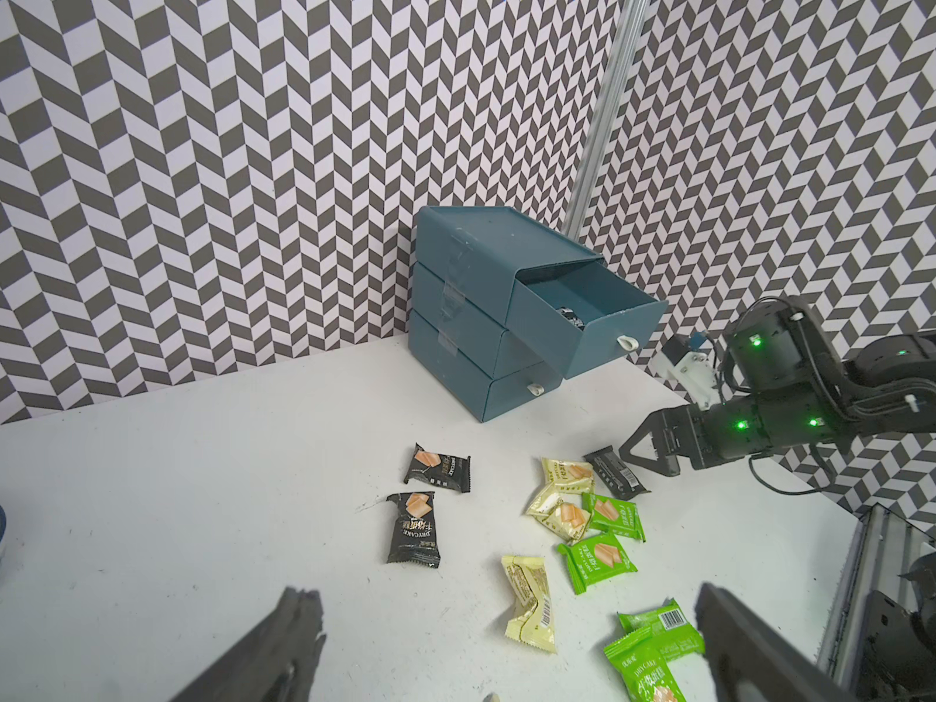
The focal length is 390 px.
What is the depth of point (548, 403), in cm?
65.6
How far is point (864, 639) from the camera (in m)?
0.415
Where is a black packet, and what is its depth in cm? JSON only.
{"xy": [415, 527], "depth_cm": 41.5}
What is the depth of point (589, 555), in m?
0.441
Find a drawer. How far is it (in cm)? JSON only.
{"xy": [488, 344], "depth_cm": 52.0}
